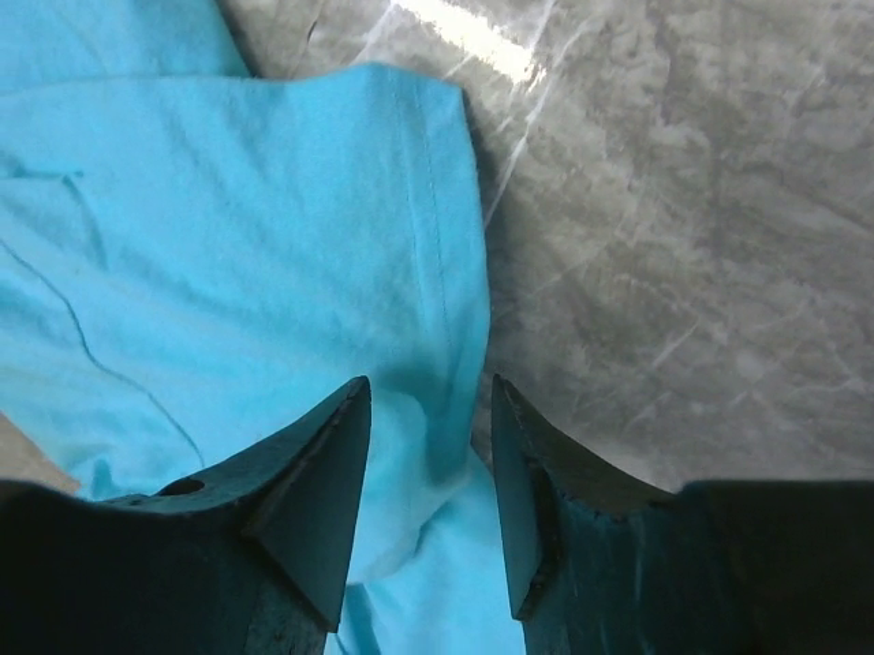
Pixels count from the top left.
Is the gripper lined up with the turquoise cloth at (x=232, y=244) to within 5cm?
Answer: No.
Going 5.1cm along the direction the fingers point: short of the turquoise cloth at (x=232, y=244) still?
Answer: No.
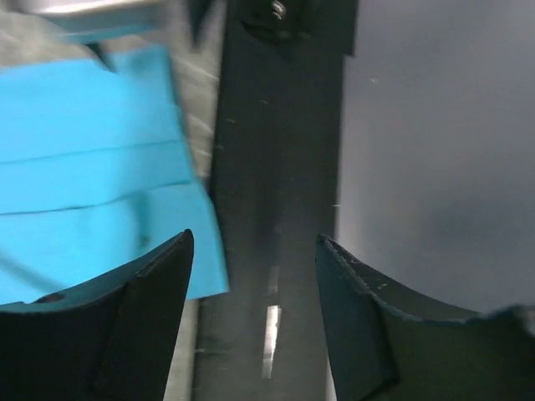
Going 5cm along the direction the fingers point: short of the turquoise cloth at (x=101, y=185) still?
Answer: Yes.
